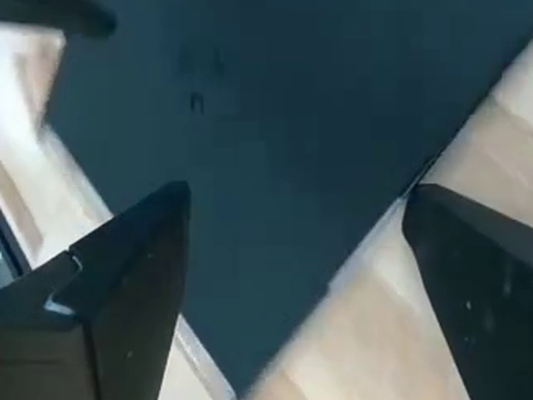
Prompt: camera to the case @ x=299, y=105 distance pls
Roughly is fine.
Response: Somewhere near 12 cm.

Prompt: wrist cam says up or down from the gripper axis for the case @ x=299, y=105?
Response: Up, in the camera frame.

